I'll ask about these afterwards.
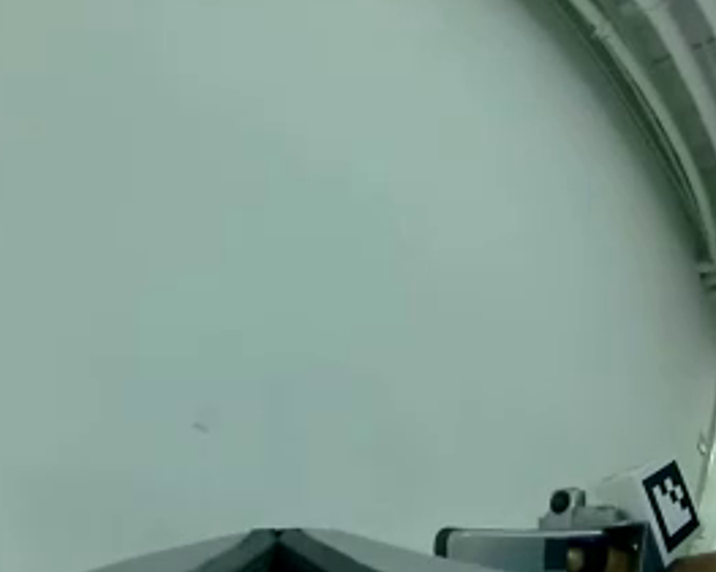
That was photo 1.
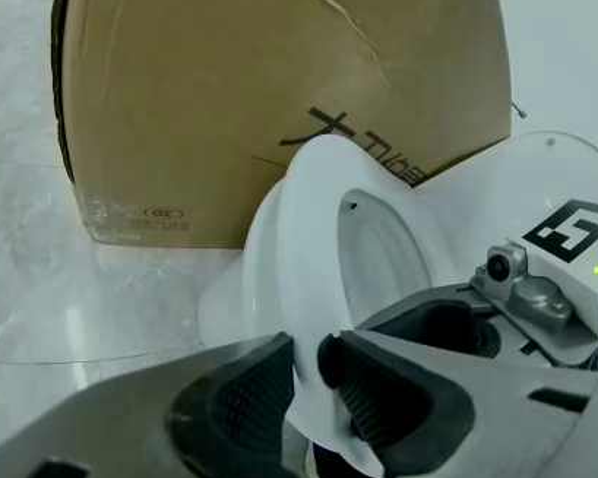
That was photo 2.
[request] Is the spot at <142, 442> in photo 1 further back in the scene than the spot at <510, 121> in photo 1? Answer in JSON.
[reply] {"estimate": false}
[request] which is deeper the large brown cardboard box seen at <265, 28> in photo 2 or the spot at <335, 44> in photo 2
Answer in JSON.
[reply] {"estimate": "spot at <335, 44> in photo 2"}
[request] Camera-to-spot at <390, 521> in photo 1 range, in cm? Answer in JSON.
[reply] {"estimate_cm": 68.3}
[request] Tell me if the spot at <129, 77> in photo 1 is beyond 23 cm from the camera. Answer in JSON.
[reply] {"estimate": true}
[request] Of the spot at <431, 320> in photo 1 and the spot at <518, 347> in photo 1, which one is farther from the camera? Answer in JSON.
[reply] {"estimate": "spot at <518, 347> in photo 1"}
